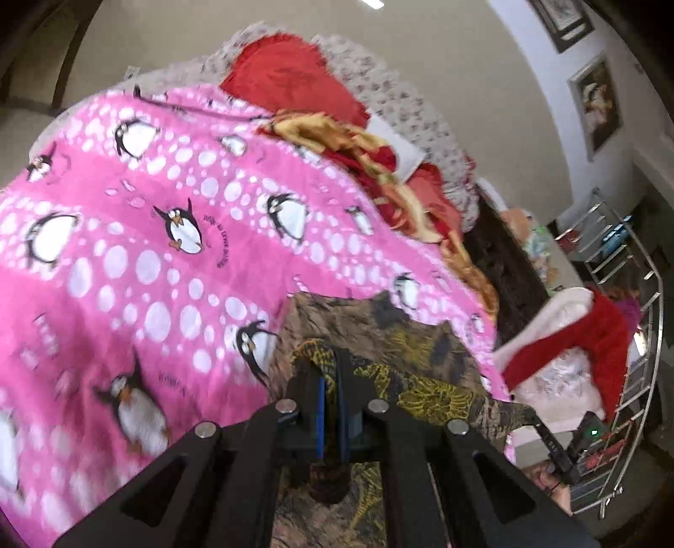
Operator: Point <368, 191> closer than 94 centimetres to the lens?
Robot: yes
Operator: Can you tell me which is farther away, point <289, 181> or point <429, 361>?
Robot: point <429, 361>
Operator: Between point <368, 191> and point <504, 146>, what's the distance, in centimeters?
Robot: roughly 140.6 centimetres
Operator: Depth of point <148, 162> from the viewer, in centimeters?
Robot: roughly 17.6 centimetres
